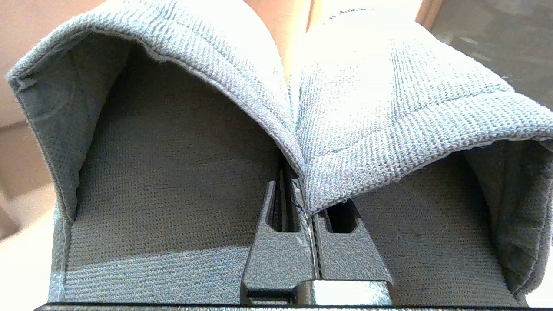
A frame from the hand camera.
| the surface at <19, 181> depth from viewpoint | 35.2 inches |
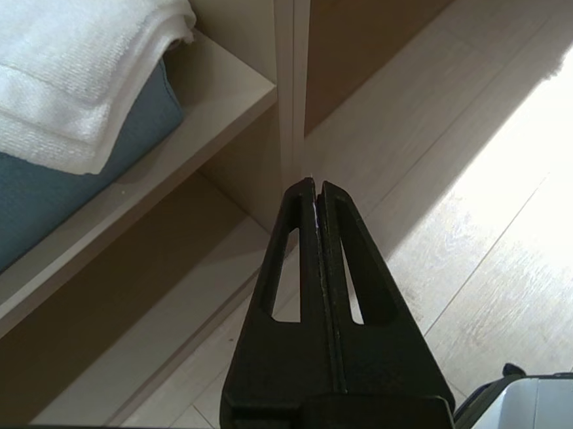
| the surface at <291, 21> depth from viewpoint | 12.0 inches |
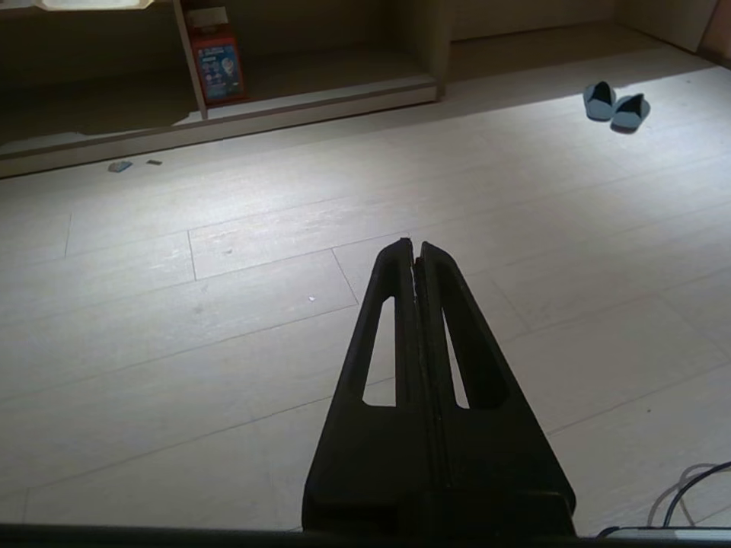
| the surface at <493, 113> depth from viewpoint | 67.5 inches |
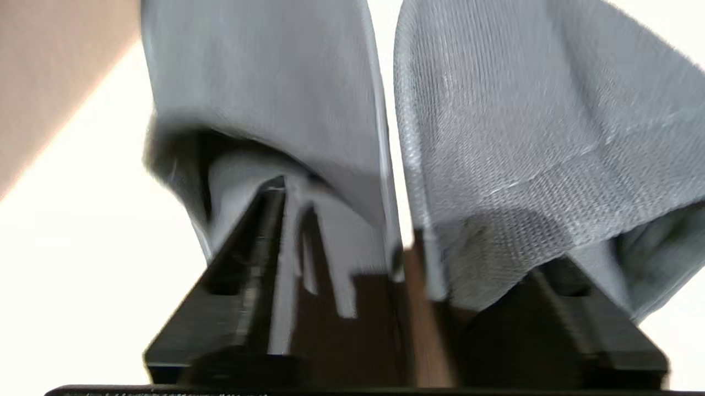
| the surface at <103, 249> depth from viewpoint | 6.5 inches |
